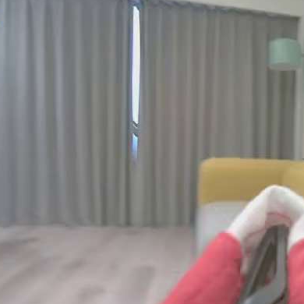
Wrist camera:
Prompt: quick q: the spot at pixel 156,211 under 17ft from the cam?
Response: Yes.

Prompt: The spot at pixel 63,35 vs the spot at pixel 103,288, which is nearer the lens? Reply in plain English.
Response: In the depth comparison of the spot at pixel 63,35 and the spot at pixel 103,288, the closer one is the spot at pixel 103,288.

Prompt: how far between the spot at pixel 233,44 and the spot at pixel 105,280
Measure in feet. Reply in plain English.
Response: Taking depth into account, the spot at pixel 233,44 and the spot at pixel 105,280 are 8.0ft apart.

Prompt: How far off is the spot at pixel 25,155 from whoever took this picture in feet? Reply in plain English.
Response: The image puts the spot at pixel 25,155 at a depth of 12.3ft.

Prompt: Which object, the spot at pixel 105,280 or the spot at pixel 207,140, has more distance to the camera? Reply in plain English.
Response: Checking the spot at pixel 105,280 against the spot at pixel 207,140, the farther from the camera turns out to be the spot at pixel 207,140.

